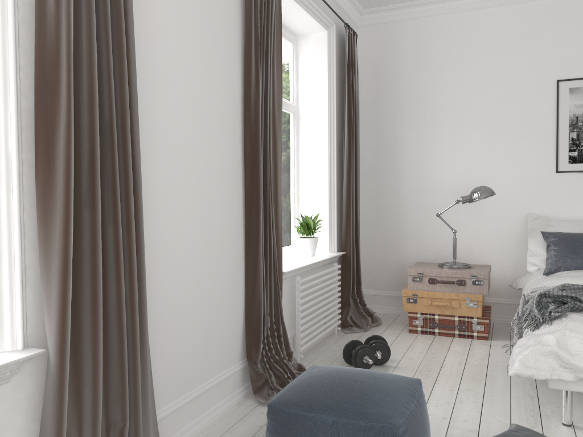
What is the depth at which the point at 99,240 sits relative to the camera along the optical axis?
5.54 ft

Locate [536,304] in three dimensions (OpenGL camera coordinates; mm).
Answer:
(1369, -482, -2820)

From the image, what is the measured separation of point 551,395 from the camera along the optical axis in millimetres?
2920

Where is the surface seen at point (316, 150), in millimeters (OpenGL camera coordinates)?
(224, 601, -4458)

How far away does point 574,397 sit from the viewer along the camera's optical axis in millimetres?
2894

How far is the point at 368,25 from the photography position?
5.06 metres

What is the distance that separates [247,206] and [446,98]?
276cm

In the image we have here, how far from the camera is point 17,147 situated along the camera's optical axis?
158 centimetres

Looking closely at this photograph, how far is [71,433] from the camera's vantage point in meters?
1.67

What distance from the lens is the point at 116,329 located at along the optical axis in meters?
1.77

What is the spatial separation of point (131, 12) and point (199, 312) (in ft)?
4.62

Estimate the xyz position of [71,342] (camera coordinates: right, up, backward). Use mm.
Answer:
(-731, -413, -1678)

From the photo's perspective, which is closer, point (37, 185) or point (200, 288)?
point (37, 185)

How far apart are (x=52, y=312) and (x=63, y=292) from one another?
74mm

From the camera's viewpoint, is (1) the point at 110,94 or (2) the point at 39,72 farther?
(1) the point at 110,94

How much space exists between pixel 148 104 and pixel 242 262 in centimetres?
112

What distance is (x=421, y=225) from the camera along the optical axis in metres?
4.94

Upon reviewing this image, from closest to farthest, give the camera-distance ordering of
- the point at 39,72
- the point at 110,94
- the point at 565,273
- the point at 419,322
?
the point at 39,72 → the point at 110,94 → the point at 565,273 → the point at 419,322

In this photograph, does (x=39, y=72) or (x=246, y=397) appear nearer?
(x=39, y=72)

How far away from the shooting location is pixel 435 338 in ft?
13.6

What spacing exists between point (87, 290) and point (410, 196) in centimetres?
380

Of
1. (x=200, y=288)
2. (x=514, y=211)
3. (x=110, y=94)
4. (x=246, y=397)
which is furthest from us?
(x=514, y=211)

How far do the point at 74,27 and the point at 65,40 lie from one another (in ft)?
0.37
